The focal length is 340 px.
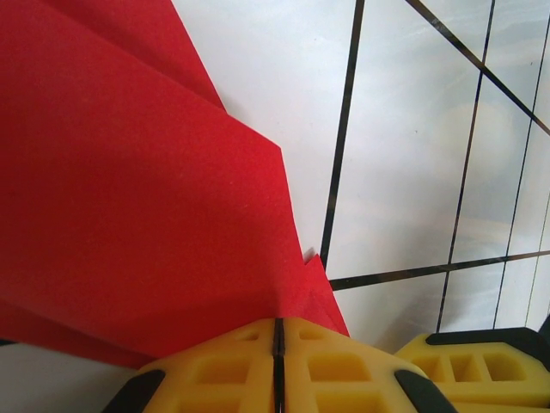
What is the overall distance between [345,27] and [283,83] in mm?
30

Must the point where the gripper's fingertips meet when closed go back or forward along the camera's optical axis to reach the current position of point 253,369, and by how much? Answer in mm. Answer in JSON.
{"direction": "back", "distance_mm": 30}

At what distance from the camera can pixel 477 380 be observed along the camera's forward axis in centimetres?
11.1

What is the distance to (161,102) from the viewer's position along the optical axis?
0.063 m

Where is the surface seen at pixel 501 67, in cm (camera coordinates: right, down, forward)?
(12.3, -7.6, 18.2)

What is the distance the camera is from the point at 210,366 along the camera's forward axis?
0.232 feet

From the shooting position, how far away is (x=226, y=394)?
0.058m

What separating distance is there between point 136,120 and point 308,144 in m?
0.048

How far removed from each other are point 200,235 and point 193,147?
1.8cm

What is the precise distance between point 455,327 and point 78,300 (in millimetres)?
197

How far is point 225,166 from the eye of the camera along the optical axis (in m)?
0.074

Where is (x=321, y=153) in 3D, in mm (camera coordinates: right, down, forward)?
(14, -16, 98)

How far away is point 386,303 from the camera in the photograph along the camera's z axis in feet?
0.443

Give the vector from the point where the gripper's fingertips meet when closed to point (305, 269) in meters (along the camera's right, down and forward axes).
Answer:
(0.008, -0.017, 0.004)

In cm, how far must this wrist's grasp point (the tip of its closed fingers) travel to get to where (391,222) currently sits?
6.3

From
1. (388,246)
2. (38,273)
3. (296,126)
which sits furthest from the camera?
(388,246)

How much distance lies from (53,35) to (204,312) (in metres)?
0.059

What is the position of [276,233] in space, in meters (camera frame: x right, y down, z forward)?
(0.001, 0.006, 0.087)

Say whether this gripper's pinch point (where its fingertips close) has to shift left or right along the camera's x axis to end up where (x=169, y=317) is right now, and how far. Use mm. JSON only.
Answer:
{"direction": "left", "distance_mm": 23}

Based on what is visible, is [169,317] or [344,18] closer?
[169,317]

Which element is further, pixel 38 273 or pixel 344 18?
pixel 344 18

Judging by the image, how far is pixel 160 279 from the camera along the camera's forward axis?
2.68 inches

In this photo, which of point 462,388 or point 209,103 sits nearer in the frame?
point 209,103

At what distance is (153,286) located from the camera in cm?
6.7

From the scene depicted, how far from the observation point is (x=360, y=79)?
0.345 ft

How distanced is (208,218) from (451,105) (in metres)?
0.129

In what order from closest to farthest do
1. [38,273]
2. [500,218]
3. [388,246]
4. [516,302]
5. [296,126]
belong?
[38,273] → [296,126] → [388,246] → [500,218] → [516,302]
